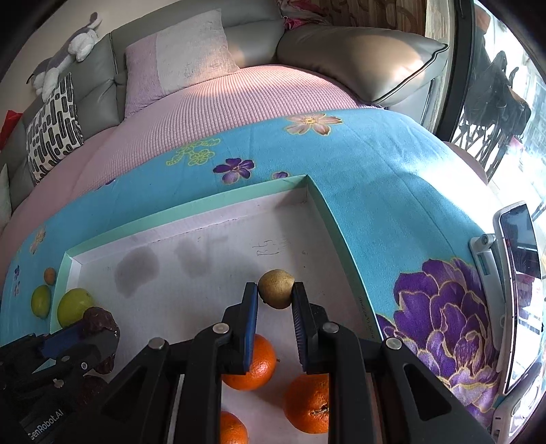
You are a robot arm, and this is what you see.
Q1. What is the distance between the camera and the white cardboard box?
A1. ~16.1 centimeters

